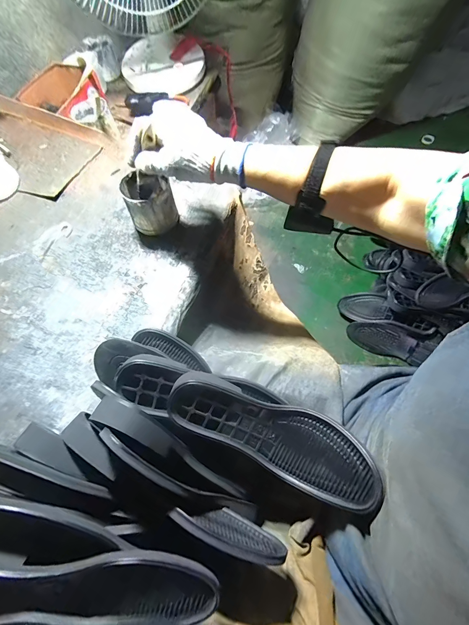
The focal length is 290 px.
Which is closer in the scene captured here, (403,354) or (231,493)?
(231,493)

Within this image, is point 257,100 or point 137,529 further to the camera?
point 257,100

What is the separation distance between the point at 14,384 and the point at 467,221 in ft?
1.953

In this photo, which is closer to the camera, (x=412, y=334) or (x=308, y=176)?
(x=308, y=176)

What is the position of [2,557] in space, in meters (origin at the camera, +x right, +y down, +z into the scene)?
(-0.225, 0.238, 0.283)

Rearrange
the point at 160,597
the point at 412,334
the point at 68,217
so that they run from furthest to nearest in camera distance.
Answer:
the point at 412,334 → the point at 68,217 → the point at 160,597

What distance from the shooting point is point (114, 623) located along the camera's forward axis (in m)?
0.282

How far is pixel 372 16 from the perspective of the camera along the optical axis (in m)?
0.961

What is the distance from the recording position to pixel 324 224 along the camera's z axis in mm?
418

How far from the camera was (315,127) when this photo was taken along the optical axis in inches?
56.12

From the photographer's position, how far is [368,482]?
12.35 inches

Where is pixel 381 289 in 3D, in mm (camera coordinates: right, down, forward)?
(514, -82, 1019)

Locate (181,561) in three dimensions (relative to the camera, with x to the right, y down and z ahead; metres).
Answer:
(-0.056, 0.261, 0.305)

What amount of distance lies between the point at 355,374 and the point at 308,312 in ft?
1.976

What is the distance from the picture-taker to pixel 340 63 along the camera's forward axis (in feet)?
3.705

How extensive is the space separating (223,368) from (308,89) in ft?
4.539

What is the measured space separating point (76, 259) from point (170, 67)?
689 millimetres

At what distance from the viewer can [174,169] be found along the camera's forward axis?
400 millimetres

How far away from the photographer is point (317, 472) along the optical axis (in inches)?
14.12

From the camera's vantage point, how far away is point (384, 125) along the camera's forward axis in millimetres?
1506

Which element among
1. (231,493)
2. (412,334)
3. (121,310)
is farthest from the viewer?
(412,334)

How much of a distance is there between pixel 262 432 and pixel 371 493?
5.38 inches

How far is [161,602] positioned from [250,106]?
171.2 centimetres
